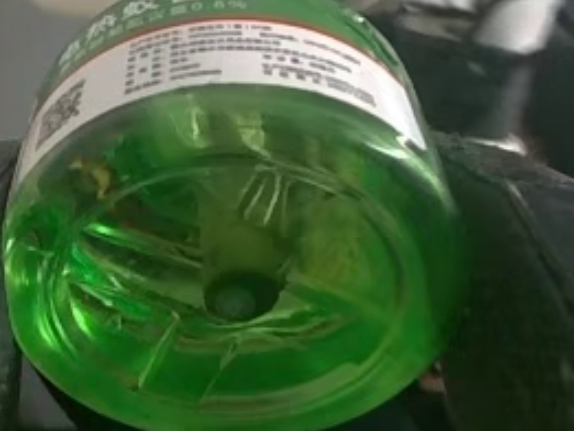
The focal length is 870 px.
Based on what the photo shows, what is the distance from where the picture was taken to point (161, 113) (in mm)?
74

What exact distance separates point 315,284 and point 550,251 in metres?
0.022

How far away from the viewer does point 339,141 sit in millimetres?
75

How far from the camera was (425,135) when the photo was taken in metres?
0.087

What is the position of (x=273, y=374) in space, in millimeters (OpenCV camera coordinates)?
(-2, 16, 92)

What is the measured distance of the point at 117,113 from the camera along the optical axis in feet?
0.244

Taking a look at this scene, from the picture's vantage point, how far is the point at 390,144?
0.077 metres

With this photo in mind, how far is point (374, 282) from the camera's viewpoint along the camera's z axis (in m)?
0.085

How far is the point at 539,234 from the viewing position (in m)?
0.075

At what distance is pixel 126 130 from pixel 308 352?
0.101ft

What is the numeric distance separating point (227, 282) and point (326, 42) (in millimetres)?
25

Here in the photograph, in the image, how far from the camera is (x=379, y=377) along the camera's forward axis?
0.092m

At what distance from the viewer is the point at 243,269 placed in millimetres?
84

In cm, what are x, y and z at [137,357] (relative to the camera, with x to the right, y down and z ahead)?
(-1.5, 1.4, 8.9)

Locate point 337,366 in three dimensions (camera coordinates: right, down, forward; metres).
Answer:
(0.005, 0.015, 0.091)
